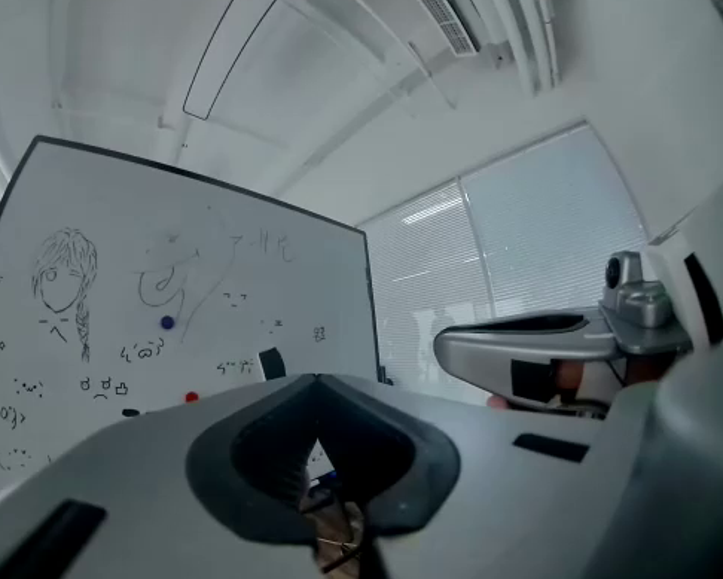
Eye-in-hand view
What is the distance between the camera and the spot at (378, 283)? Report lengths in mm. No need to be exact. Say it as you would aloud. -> two thousand two hundred three millimetres
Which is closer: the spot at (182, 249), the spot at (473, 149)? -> the spot at (182, 249)
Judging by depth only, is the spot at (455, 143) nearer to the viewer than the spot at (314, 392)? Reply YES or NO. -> NO
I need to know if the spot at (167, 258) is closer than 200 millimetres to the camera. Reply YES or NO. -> NO
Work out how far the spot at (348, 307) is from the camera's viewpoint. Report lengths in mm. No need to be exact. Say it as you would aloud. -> eight hundred twenty-nine millimetres
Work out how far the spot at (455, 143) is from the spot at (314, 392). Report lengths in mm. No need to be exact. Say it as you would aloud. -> two thousand two hundred eighty millimetres
